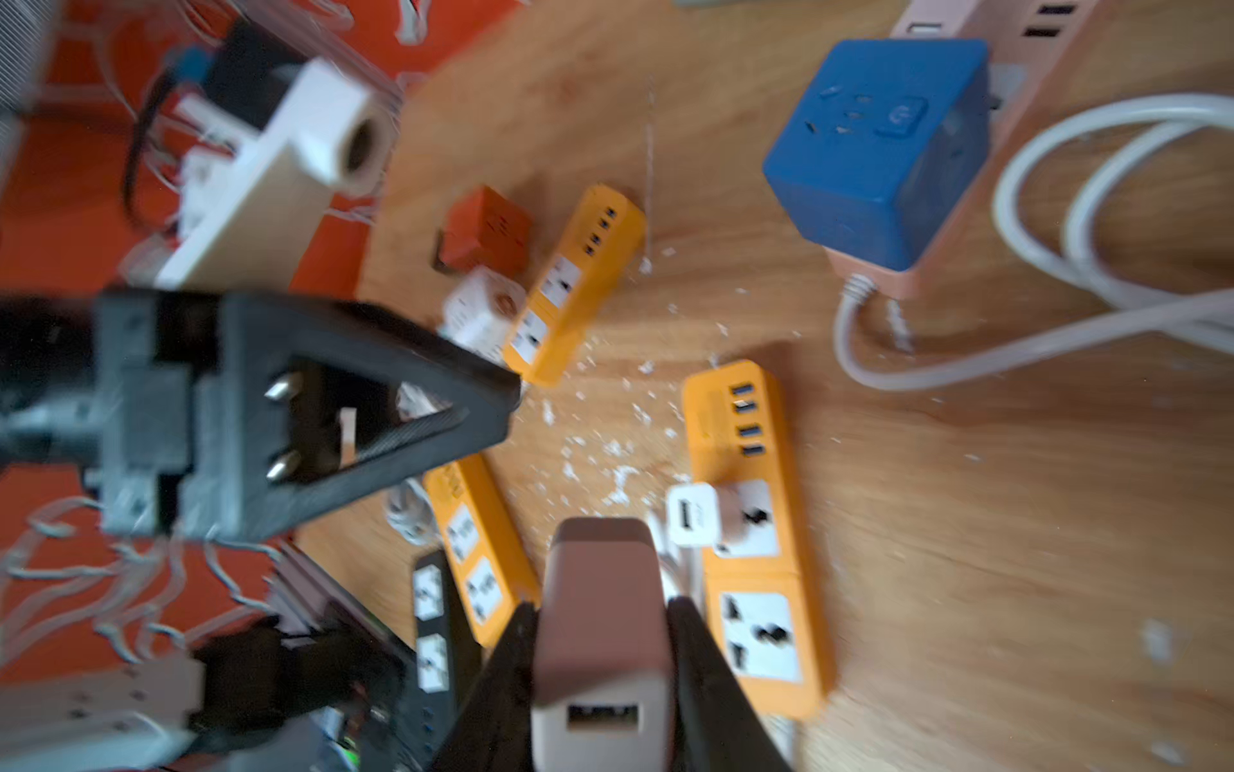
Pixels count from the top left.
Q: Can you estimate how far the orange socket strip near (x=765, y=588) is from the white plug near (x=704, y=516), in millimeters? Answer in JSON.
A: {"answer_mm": 42}
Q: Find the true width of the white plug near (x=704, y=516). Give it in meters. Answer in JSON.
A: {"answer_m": 0.038}
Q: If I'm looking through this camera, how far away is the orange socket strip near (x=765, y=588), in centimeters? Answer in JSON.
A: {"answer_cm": 20.9}
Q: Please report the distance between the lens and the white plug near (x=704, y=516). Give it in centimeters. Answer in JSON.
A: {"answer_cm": 21.6}
